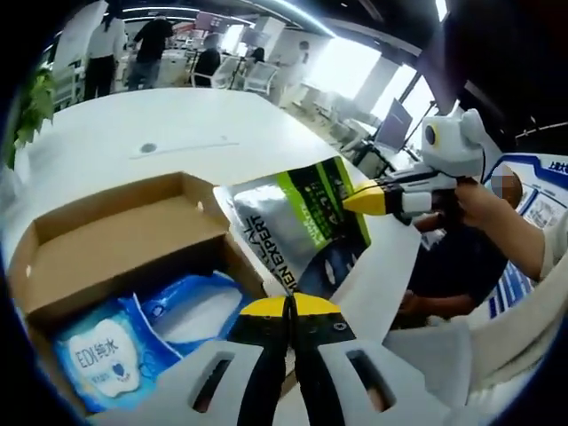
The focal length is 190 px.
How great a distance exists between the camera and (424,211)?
0.155 metres

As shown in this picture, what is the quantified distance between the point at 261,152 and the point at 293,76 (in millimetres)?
3249

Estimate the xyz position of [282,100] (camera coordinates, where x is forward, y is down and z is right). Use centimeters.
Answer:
(326.3, -219.7, -15.9)

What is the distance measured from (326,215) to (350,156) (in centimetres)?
229.1

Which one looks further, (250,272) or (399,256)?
(399,256)

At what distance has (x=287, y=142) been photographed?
2.020 ft

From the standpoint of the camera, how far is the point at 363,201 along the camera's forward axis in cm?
18.4

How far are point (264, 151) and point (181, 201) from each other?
12.56 inches

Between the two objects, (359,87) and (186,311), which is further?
(359,87)

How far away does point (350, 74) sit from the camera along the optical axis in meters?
3.706

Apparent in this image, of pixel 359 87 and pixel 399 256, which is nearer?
pixel 399 256

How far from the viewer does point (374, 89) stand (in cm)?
354.6

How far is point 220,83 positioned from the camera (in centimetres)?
202.2

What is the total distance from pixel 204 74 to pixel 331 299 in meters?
2.664

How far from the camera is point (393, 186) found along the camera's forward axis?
0.175 meters

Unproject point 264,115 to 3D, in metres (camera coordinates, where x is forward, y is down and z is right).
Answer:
(0.727, -0.411, -0.114)

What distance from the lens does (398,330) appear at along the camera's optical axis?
26.1 cm
